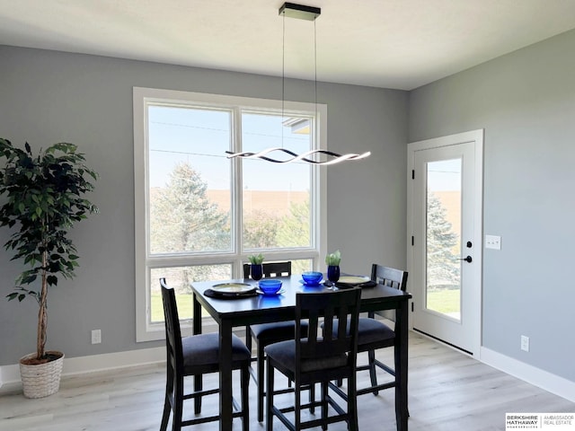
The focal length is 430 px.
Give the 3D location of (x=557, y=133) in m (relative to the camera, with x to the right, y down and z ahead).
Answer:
(2.03, -0.62, 3.20)

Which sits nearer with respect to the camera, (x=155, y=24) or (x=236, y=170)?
(x=155, y=24)

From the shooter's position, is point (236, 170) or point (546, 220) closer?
point (546, 220)

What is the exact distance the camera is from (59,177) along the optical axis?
10.4 ft

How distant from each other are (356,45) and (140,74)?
6.17 feet

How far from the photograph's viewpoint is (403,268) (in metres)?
4.85

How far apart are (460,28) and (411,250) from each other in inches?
95.3

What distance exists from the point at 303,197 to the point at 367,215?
0.75m

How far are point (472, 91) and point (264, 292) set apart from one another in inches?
110

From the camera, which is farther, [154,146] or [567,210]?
[154,146]

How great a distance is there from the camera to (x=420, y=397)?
3.18m

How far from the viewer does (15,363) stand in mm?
3428

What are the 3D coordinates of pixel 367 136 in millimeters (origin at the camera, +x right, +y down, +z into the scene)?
(867, -857, 4641)

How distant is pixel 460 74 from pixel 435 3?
5.28 feet

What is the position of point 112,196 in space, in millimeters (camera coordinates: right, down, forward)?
(-1511, -167, 3682)

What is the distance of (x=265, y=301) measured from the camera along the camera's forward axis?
2.55 m

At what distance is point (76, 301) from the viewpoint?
141 inches

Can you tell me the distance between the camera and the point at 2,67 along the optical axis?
336 centimetres

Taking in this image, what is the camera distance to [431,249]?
176 inches

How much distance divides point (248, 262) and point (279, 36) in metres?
2.10

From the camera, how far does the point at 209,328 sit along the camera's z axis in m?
4.04
